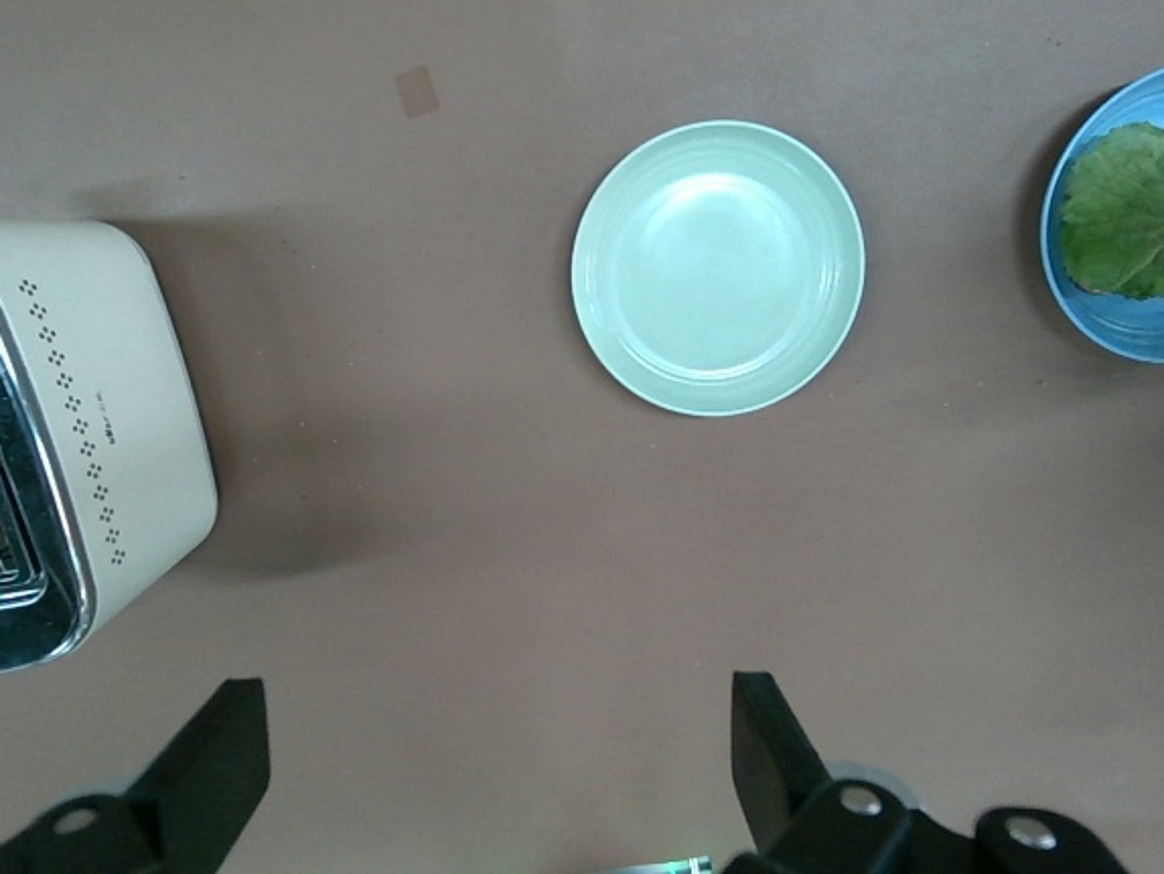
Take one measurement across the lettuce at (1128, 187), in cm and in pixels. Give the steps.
True span ≈ 11.2 cm
Edge pixels: (1128, 126), (1128, 297)
Apparent span = 297 − 126 = 171 px
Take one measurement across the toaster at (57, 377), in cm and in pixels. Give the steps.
True span ≈ 25.5 cm
Edge pixels: (57, 224), (57, 656)
Apparent span = 656 − 224 = 432 px
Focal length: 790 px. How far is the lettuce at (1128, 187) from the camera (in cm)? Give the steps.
Depth = focal length × true span / apparent span = 790 × 11.2 / 171 = 51.7 cm
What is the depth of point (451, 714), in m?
0.631
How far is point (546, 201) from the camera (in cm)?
54.7
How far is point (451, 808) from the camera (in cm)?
65.0
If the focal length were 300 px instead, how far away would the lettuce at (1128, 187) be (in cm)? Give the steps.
Depth = focal length × true span / apparent span = 300 × 11.2 / 171 = 19.6 cm
